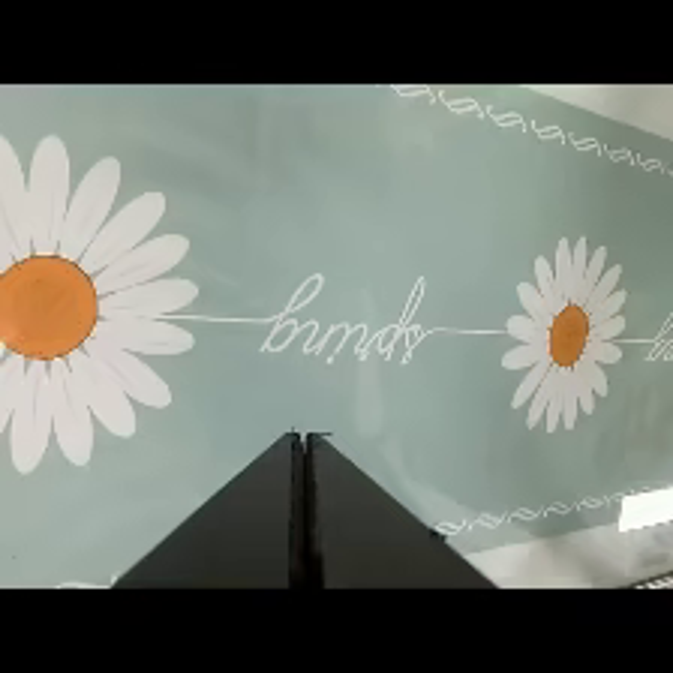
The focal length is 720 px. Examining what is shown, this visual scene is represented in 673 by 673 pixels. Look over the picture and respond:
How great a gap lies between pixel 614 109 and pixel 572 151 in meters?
0.044

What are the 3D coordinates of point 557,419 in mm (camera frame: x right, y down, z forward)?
(148, 43, 439)

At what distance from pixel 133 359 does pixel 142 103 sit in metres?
0.095

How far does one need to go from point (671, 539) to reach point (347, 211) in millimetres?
393

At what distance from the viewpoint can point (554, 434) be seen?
0.440 metres

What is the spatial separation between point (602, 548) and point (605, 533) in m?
0.010

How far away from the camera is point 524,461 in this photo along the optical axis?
42.7 cm

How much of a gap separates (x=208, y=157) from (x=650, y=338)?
13.39 inches

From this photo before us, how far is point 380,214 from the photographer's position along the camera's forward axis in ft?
1.103

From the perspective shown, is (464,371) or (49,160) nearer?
(49,160)

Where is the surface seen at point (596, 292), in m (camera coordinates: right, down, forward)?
(0.173, -0.034, 0.441)

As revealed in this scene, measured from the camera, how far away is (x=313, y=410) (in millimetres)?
332

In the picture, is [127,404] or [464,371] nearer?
[127,404]

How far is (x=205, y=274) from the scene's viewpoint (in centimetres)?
29.0

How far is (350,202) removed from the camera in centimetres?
32.6

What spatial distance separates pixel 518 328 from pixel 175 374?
0.206 metres

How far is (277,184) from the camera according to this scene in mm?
303

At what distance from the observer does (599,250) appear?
436 millimetres

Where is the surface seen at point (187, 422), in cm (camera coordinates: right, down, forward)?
(-5.1, 3.0, 29.5)

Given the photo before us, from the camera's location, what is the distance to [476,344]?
1.271 feet

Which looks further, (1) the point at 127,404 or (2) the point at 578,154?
(2) the point at 578,154
